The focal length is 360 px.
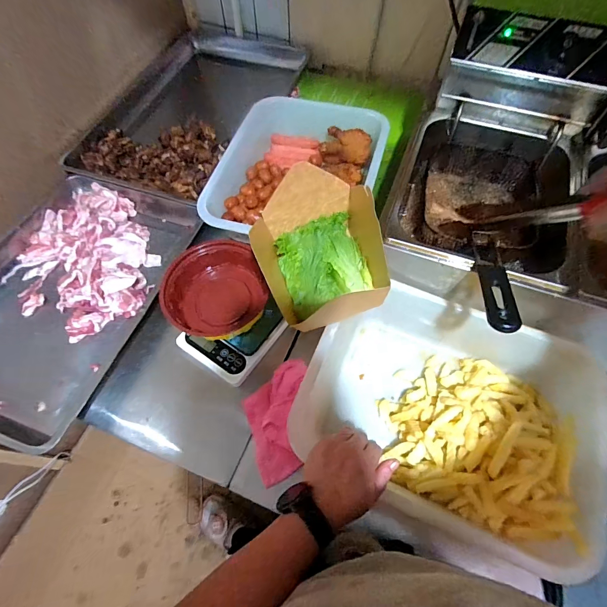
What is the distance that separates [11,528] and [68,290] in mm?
853

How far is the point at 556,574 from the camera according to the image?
1.308ft

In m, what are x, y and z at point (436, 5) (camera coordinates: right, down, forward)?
(0.286, -0.643, 0.776)

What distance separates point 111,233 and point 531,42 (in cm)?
78.7

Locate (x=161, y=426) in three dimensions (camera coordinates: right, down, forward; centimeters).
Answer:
(-23.5, 20.3, 59.4)

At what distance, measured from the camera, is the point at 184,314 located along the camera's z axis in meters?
0.605

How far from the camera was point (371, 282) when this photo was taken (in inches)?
20.92

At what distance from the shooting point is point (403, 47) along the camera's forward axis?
873 mm

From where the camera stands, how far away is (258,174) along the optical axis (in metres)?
0.761

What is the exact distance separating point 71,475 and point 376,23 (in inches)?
61.72

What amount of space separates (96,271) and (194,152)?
1.106ft

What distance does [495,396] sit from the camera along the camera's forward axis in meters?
0.530

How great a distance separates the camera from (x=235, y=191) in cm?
72.6

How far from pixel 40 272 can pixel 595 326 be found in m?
0.984

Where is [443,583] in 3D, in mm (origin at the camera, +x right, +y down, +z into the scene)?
(95, 190, 244)

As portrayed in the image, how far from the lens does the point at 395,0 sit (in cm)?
82.3

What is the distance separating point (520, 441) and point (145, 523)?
1.252 metres

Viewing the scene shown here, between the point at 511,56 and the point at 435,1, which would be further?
the point at 435,1

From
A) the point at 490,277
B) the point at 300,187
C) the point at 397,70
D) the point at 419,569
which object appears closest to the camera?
the point at 419,569

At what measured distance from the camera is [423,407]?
1.717 ft

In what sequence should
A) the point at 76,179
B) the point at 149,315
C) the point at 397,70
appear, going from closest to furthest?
the point at 149,315
the point at 76,179
the point at 397,70

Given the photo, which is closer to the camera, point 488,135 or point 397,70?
point 488,135

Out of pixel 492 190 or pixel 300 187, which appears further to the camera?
pixel 492 190
